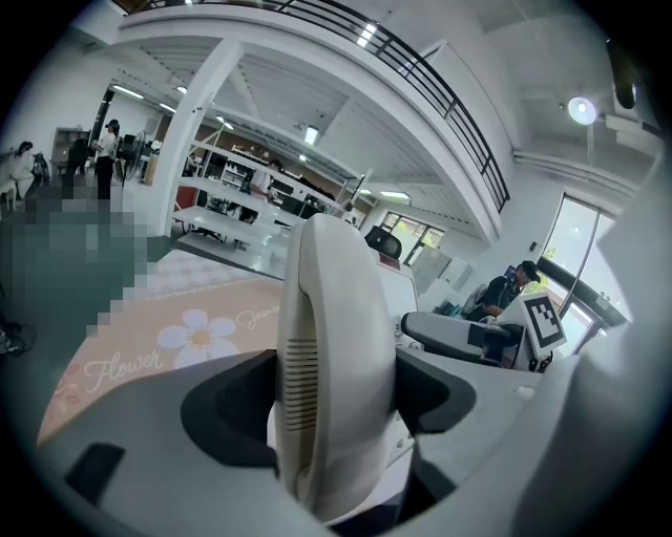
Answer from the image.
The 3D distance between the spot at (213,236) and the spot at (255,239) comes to 1.2 m.
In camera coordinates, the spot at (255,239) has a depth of 1.8 m.
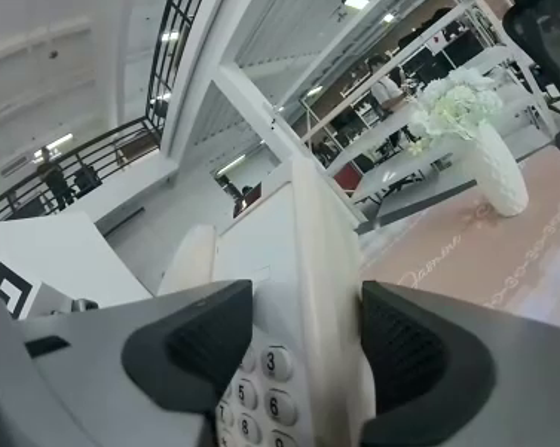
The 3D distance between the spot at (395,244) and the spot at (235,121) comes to 4.9 m.
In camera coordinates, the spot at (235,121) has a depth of 4.7 m.
